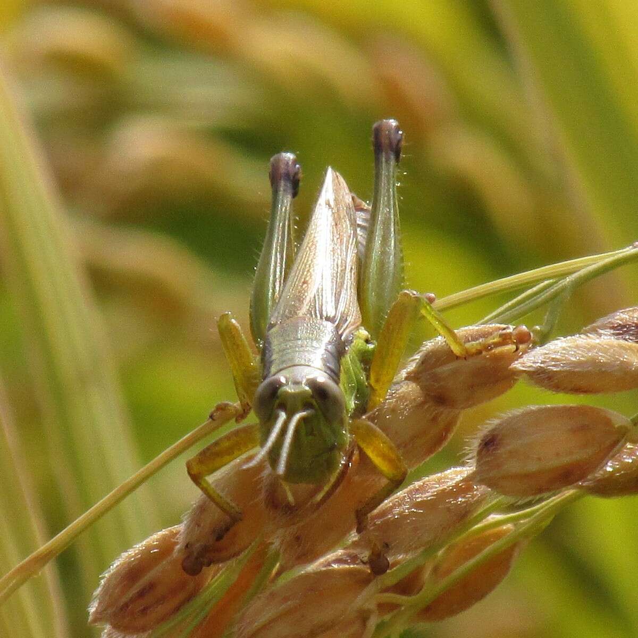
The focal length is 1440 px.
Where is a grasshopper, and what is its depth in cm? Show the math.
Pixel: (321, 336)
Edges: (289, 502), (378, 122)
Size in the image = √((378 − 289)² + (502 − 122)²) = 390 px
Actual size ≈ 2.0 cm
Depth = focal length × actual size ÷ size in the image = 1440 × 2.0 ÷ 390 = 7.4 cm
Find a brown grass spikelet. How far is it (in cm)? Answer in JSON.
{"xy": [545, 447], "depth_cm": 5.6}
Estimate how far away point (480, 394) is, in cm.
5.9
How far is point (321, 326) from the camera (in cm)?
7.1
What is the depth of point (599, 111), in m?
0.073
